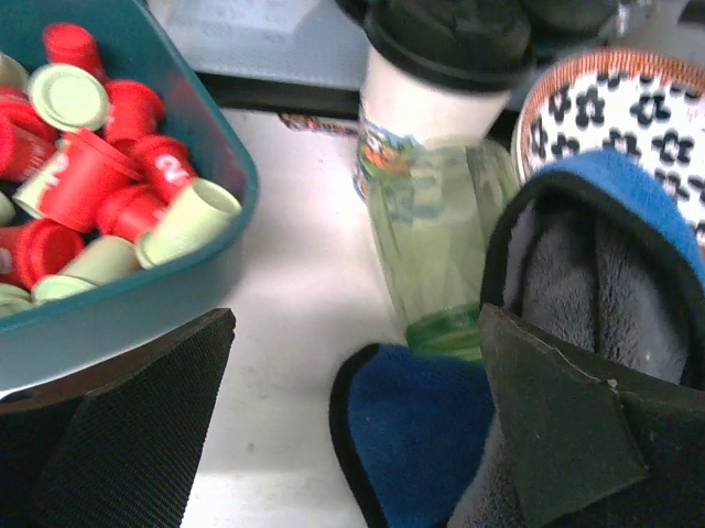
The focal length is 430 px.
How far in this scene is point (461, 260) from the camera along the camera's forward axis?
7.47 inches

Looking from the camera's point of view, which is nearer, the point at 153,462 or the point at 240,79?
the point at 153,462

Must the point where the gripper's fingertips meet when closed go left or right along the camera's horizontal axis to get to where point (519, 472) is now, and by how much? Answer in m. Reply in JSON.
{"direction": "right", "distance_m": 0.049}

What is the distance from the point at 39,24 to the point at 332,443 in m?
0.317

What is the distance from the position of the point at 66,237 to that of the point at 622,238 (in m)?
0.230

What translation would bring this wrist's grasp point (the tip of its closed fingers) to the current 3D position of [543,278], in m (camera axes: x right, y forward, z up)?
(0.075, 0.009, 0.014)

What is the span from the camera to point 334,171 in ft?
0.991

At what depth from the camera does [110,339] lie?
0.183m

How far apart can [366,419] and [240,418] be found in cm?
5.7

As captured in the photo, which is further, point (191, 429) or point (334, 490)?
point (334, 490)

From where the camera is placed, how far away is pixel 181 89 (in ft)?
0.792

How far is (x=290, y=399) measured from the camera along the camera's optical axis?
204 millimetres

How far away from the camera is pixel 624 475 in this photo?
2.69 inches

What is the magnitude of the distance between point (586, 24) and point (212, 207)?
252 mm

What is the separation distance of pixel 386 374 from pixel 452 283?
0.057 meters

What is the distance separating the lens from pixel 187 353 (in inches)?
4.38

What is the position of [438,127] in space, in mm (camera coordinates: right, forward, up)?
(42, 220, 71)

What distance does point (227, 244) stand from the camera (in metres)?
0.172

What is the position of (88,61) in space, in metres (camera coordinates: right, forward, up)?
(-0.168, 0.269, 0.130)

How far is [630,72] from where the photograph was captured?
28.9 centimetres

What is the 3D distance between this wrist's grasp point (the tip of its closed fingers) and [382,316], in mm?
94

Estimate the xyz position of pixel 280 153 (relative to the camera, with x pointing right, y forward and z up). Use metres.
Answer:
(-0.053, 0.302, 0.079)

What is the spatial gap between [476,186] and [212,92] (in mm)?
191

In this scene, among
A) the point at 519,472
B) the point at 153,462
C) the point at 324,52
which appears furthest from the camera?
the point at 324,52

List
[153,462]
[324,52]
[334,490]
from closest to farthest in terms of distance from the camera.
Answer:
[153,462]
[334,490]
[324,52]

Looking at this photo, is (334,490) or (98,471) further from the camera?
(334,490)

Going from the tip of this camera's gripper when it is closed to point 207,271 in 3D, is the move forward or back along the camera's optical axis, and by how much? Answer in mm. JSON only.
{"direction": "forward", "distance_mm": 28}
